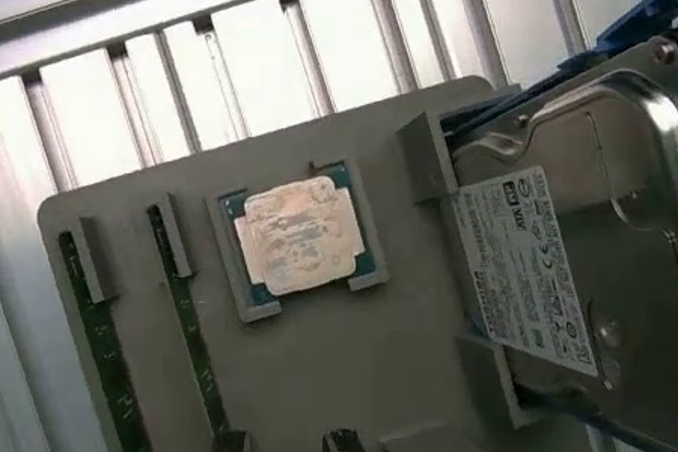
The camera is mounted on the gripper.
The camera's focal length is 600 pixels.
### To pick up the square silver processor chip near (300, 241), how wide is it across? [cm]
approximately 4.8 centimeters

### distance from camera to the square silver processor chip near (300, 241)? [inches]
approximately 9.6 inches

